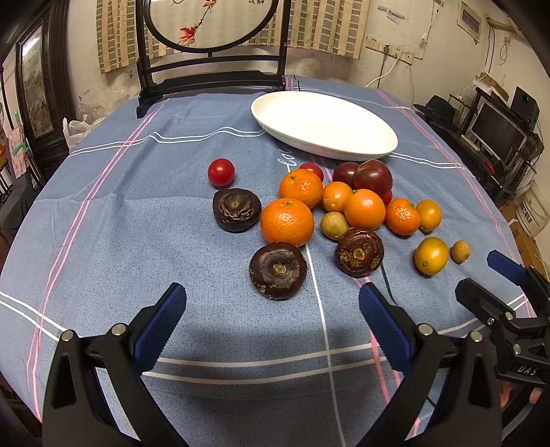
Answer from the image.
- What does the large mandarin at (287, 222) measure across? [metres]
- about 0.044 m
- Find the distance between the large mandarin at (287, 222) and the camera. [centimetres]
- about 16.3 cm
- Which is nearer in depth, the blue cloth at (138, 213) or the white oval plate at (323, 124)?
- the blue cloth
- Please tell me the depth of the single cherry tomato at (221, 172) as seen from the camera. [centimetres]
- about 21.7 cm
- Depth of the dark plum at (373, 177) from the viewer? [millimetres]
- about 181 mm
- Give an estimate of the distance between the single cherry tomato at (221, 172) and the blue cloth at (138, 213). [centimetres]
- about 10.3 cm
